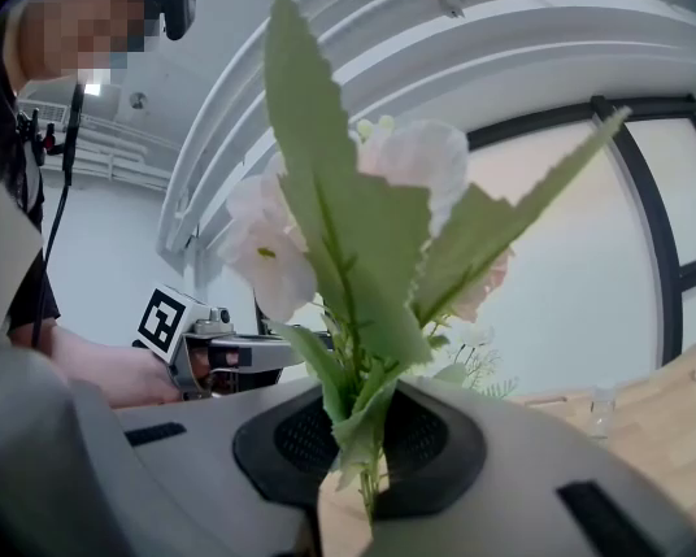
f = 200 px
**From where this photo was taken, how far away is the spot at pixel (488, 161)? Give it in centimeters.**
71.6

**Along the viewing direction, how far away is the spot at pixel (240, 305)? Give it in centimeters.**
166.9

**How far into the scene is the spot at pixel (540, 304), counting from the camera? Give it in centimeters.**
59.8

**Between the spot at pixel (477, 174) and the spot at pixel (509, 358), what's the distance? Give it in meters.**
0.864

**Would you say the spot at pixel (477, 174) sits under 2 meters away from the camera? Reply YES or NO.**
YES.

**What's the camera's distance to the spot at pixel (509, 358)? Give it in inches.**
26.2

